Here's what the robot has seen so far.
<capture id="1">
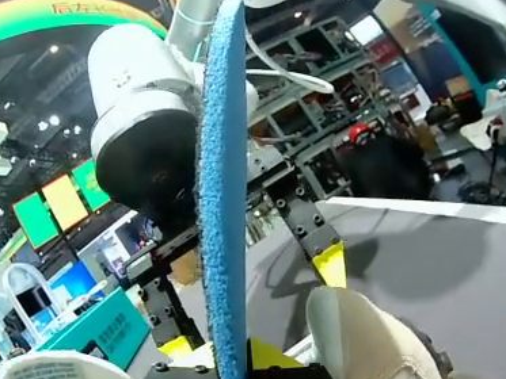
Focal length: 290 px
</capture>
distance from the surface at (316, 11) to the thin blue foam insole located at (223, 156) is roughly 741 cm
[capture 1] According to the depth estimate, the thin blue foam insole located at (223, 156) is 7 cm from the camera.
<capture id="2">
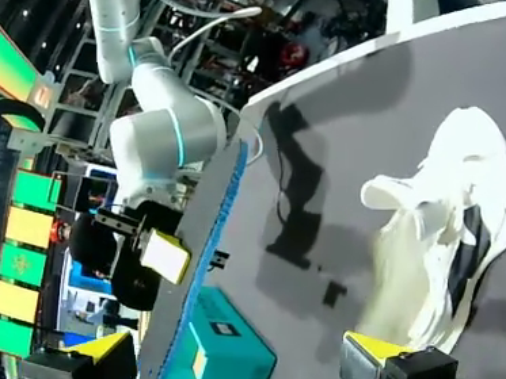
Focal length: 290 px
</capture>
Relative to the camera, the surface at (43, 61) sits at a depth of 458 cm.
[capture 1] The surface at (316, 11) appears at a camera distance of 586 cm.
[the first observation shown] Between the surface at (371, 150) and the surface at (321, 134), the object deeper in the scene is the surface at (321, 134).
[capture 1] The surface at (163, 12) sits 509 cm from the camera.
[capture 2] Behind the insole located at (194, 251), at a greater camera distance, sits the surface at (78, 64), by 173 cm.
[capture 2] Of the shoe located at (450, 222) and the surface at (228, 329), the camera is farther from the surface at (228, 329).
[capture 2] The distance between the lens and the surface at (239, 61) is 262 cm.
